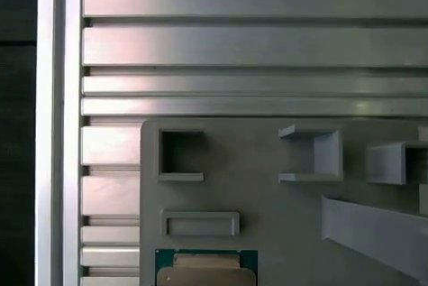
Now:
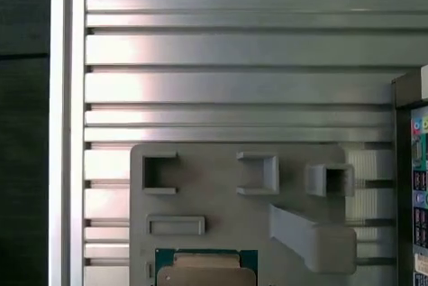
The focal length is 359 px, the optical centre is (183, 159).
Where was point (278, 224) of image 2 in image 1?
[338, 221]
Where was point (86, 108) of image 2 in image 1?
[83, 73]
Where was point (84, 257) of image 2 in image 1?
[80, 265]
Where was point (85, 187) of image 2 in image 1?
[82, 174]
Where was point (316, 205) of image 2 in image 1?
[380, 197]
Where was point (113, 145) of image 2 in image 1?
[118, 121]
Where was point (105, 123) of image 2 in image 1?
[109, 91]
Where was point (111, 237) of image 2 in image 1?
[115, 240]
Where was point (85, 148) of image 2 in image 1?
[82, 124]
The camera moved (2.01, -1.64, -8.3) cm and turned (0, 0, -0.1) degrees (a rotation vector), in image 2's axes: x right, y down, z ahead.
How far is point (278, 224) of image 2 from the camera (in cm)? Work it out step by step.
In image 1: (338, 221)
Lens distortion: small
With the camera's turn undone = (338, 221) rotated by (0, 0, 0.1) degrees = (338, 221)
Parallax in x = 338 − 278 = 60 px
Pixels from centre = 338 − 183 = 155 px
Depth = (focal length × move right − pixels from centre × move ahead) ÷ parallax = (359 × 2.01 − 155 × (-8.3)) ÷ 60 = (721.59 − (-1286.5)) ÷ 60 = 2008.09 ÷ 60 = 33.5 cm
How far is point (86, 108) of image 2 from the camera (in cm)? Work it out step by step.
In image 1: (83, 73)
Lens distortion: small
With the camera's turn undone = (83, 73) rotated by (0, 0, 0.1) degrees = (83, 73)
Parallax in y = 73 − 108 = -35 px
Pixels from centre = 73 − 159 = -86 px
Depth = (focal length × move down − pixels from centre × move ahead) ÷ parallax = (359 × (-1.64) − (-86) × (-8.3)) ÷ (-35) = (-588.76 − 713.8) ÷ (-35) = -1302.56 ÷ (-35) = 37.2 cm
